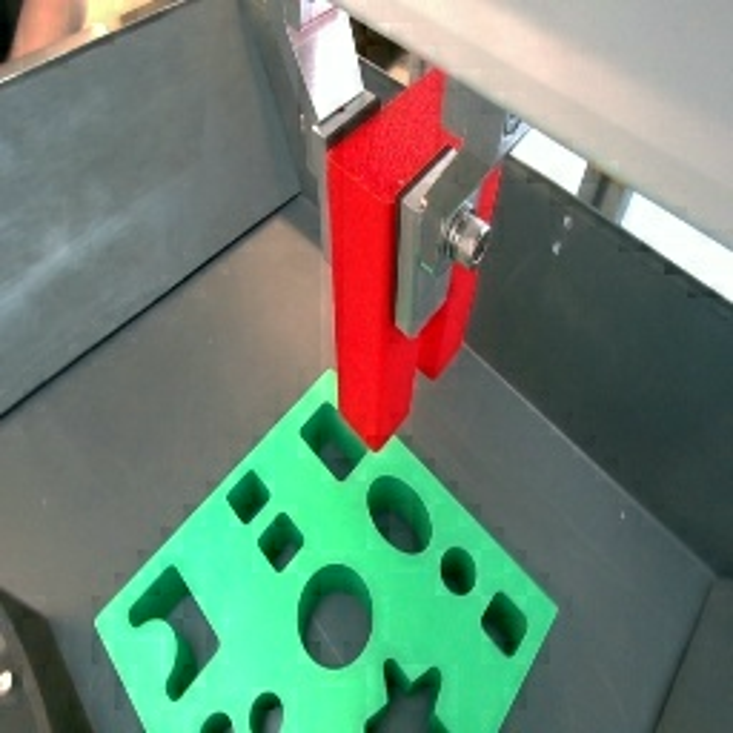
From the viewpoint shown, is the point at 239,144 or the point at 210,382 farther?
the point at 239,144

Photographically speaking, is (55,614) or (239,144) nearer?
(55,614)

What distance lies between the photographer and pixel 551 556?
0.38m

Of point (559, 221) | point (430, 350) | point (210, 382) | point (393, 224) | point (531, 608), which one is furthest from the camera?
point (210, 382)

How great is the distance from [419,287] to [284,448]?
26.2 cm

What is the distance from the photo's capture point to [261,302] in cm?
51.1

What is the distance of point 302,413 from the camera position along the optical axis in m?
0.39

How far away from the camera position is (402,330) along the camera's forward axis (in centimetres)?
14.3

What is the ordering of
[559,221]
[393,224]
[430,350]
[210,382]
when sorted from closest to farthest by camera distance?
[393,224], [430,350], [559,221], [210,382]

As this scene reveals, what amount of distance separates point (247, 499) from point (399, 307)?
278mm

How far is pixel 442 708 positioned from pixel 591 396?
0.24m

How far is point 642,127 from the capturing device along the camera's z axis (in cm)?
6.1

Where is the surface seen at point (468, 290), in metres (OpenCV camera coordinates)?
(0.046, -0.024, 0.187)

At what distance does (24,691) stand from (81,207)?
34.6 centimetres

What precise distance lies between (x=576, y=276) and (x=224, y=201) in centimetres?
40.2

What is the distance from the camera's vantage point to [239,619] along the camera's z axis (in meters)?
0.31

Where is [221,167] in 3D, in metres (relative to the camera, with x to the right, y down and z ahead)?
(-0.168, -0.183, 0.547)

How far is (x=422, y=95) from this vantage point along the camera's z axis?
5.45 inches

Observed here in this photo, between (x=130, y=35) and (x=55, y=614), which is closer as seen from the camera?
(x=55, y=614)

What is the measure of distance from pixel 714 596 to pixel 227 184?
0.58 meters

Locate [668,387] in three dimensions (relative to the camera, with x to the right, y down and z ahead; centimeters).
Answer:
(23.7, 1.2, 33.9)

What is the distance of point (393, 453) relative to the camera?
368 mm

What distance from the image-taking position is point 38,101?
446mm
